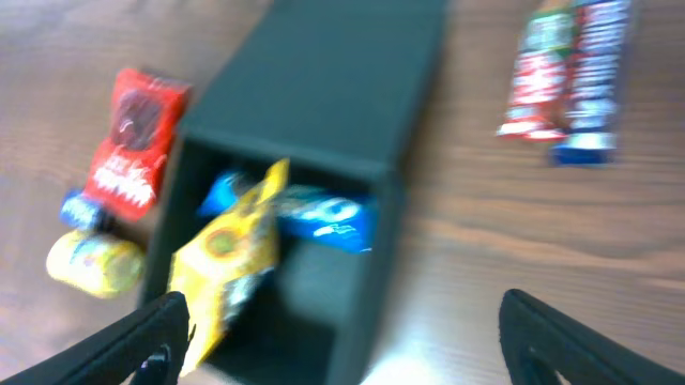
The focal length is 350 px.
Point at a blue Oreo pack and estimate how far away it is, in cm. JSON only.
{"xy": [324, 217], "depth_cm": 29.1}
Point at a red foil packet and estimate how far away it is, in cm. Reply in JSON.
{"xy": [148, 96], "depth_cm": 40.9}
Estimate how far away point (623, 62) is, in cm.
25.7
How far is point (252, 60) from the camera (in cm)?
34.7
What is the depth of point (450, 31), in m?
0.31
